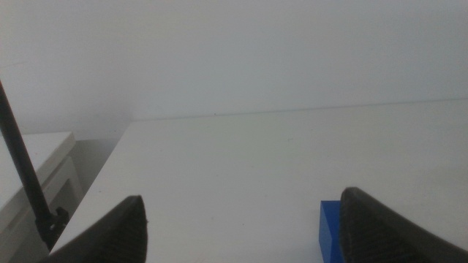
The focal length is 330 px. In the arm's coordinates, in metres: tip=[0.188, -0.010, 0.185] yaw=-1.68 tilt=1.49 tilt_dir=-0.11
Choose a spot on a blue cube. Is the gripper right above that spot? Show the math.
Blue cube: pixel (330, 231)
Where the gripper would land: below the image
Offset right in the image ≈ 0.075 m
Offset up in the image ≈ 0.127 m
Image right, in the arm's axes = (cos(yaw), sin(yaw)) = (cos(-1.68), sin(-1.68)) = (-0.109, -0.994)
Image up, in the arm's axes = (-sin(yaw), cos(yaw)) = (0.994, -0.109)
Move = offset right * image right + offset up * image up = 0.075 * (-0.109, -0.994) + 0.127 * (0.994, -0.109) = (0.118, -0.088) m
New position = tip + move = (0.188, -0.010) + (0.118, -0.088) = (0.306, -0.098) m
Distance to move = sqrt(0.118^2 + (-0.088)^2) = 0.147 m
Lined up (within 0.02 m)? 0.147 >= 0.02, so no
